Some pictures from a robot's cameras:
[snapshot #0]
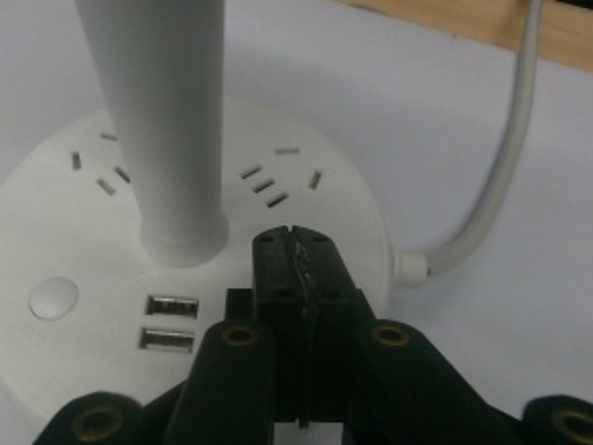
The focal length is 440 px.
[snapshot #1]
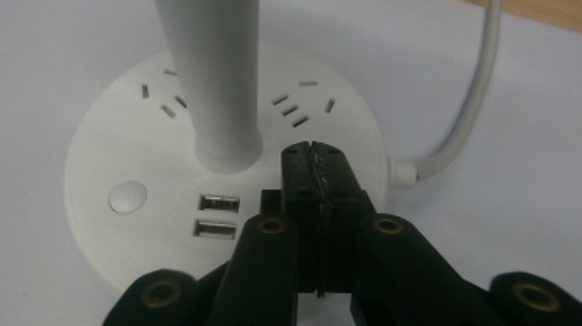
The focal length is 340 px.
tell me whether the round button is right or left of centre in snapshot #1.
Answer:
left
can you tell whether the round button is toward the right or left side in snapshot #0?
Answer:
left
